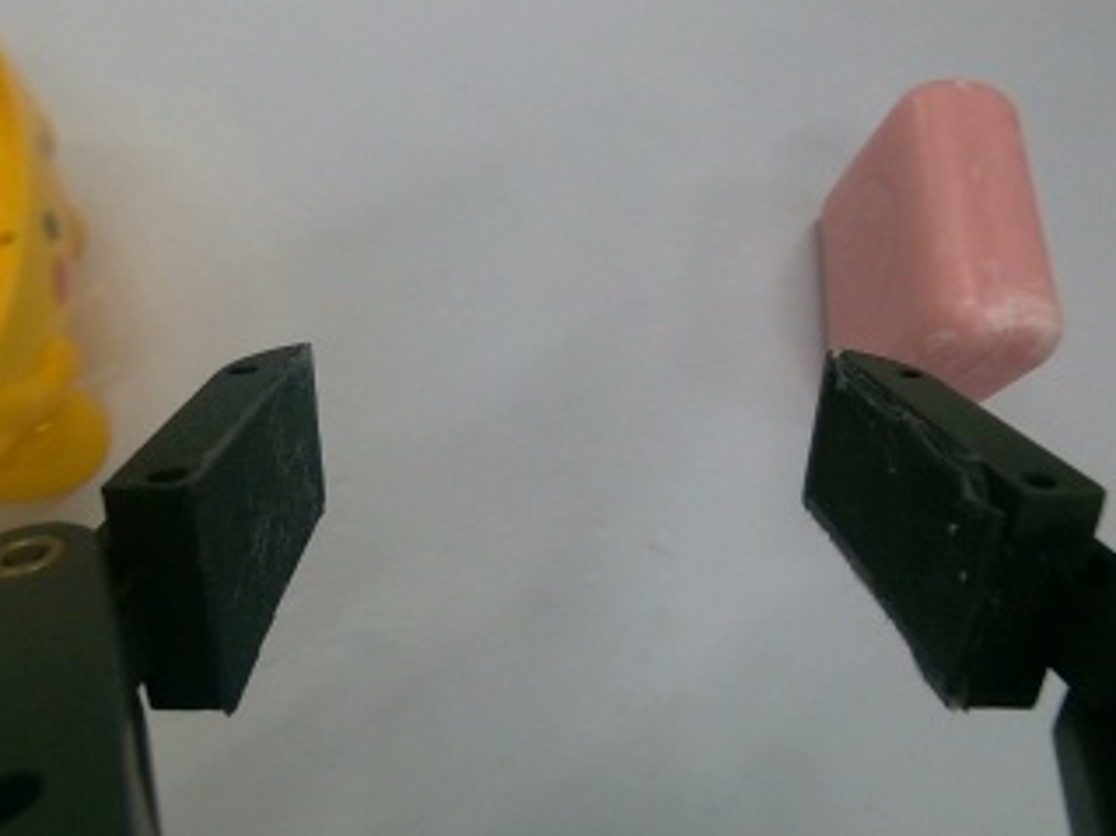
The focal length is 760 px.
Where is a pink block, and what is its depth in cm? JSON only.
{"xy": [939, 239], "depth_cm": 16.3}
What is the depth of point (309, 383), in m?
0.106
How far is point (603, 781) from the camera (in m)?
0.158
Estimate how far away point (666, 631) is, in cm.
17.2
